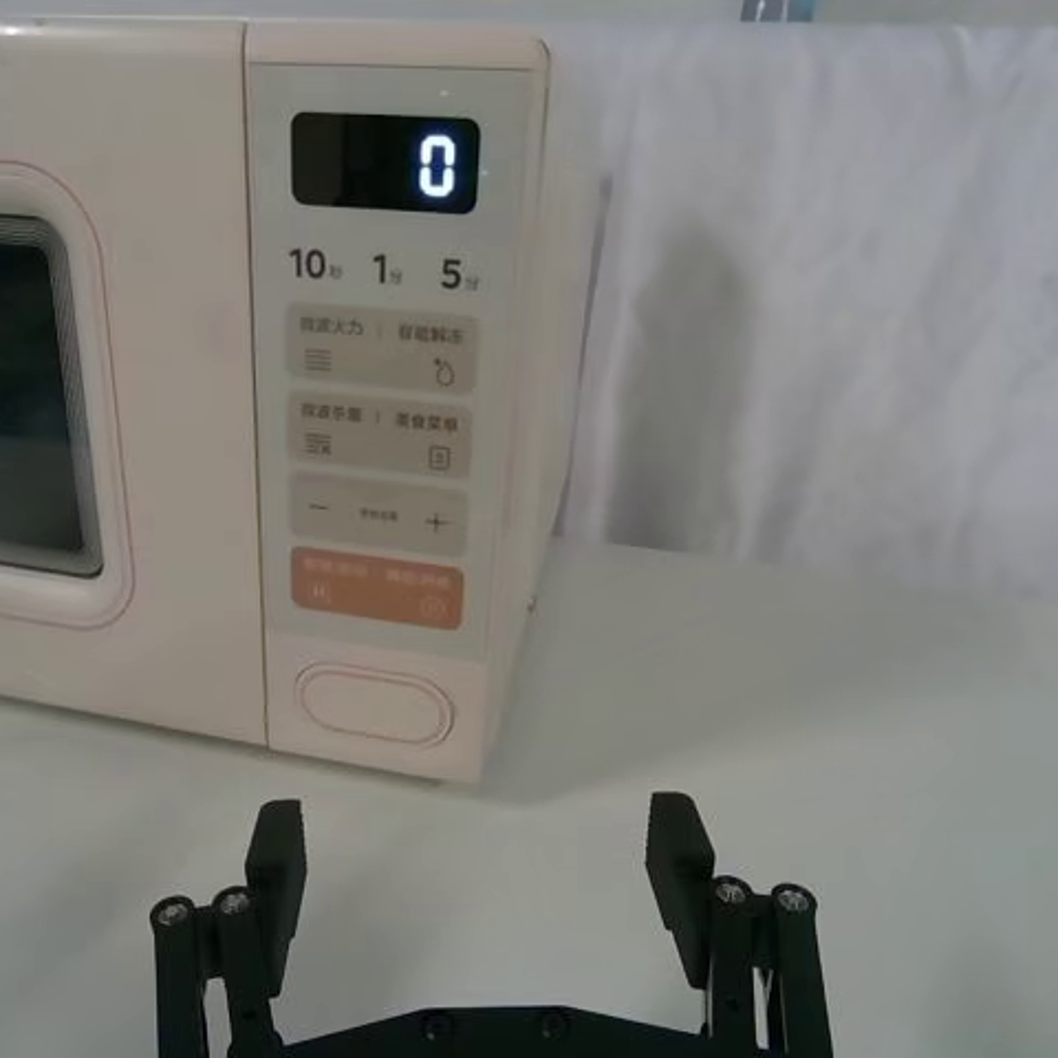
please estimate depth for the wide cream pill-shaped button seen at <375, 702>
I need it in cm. 30.7 centimeters
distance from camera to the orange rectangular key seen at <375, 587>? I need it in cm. 28.7 centimeters
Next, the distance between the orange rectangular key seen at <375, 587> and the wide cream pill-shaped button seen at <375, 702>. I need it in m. 0.046 meters
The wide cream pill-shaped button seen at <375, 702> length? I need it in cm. 5.6 centimeters
